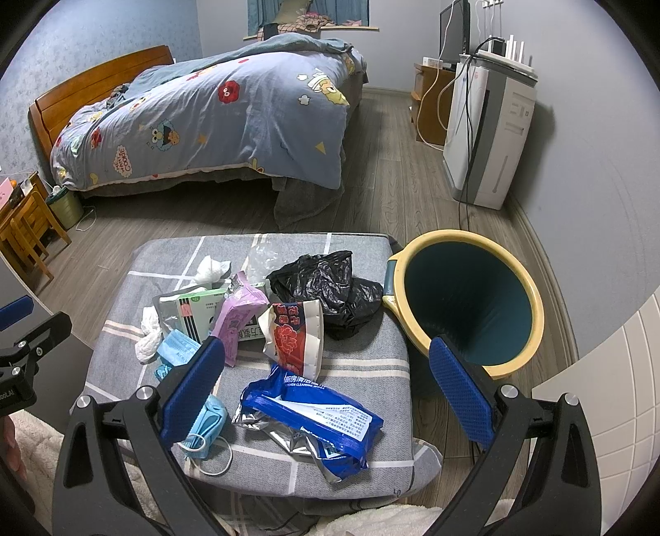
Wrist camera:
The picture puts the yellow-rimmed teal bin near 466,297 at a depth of 46.9 centimeters.
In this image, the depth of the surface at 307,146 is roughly 61.5 centimeters.
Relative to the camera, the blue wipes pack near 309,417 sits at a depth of 21.1 centimeters.
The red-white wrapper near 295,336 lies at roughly 28.1 centimeters from the camera.
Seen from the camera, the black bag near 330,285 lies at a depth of 32.6 centimeters.
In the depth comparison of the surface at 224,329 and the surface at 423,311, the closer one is the surface at 224,329.
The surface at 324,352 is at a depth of 30.9 centimeters.
